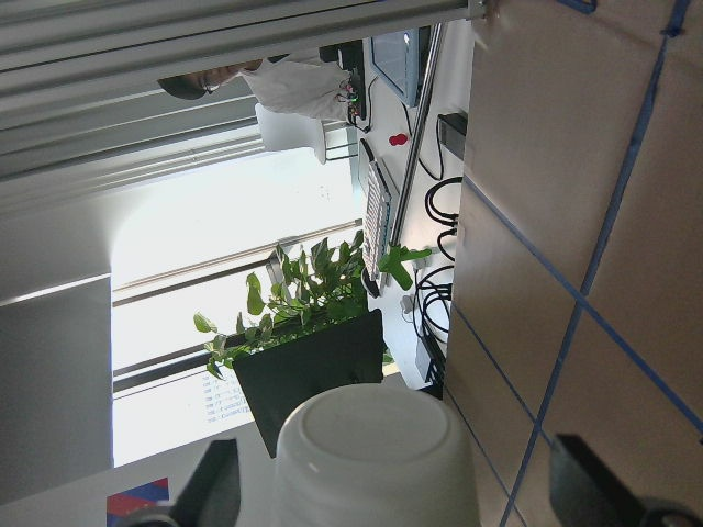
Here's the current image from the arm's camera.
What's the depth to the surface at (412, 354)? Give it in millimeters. 1420 millimeters
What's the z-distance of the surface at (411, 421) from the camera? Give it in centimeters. 14.9 centimeters
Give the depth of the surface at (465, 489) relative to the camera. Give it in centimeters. 14.1 centimeters
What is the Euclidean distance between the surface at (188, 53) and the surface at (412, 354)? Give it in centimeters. 111.9 centimeters
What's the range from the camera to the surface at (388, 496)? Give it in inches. 5.1 inches
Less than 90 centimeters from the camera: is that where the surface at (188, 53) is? Yes
